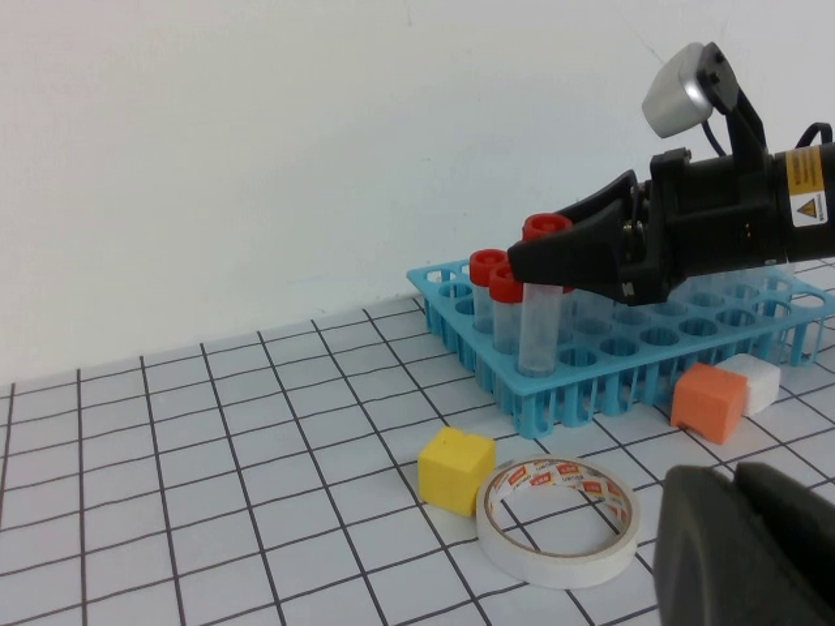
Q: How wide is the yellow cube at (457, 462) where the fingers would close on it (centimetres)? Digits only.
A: 4.0
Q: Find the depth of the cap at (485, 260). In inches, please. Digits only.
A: 21.9
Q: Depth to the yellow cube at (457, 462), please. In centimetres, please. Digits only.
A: 46.2
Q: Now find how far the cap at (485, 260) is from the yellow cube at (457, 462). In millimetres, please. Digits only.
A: 159
